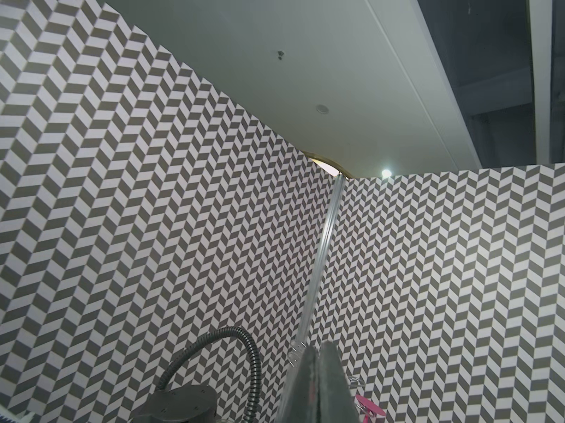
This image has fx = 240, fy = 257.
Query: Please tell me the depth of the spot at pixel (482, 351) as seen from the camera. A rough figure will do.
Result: I'd estimate 48 cm.
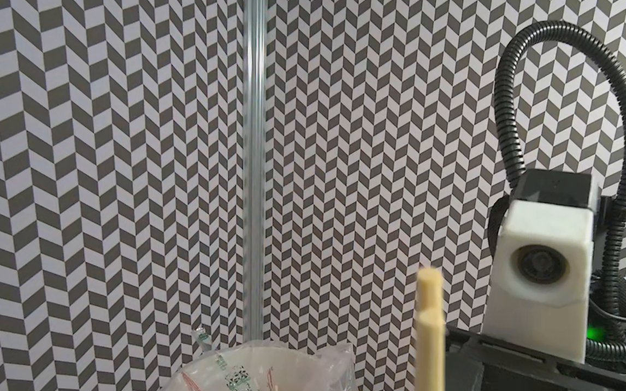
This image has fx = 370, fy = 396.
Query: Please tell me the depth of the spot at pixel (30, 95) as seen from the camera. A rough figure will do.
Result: I'd estimate 54 cm.
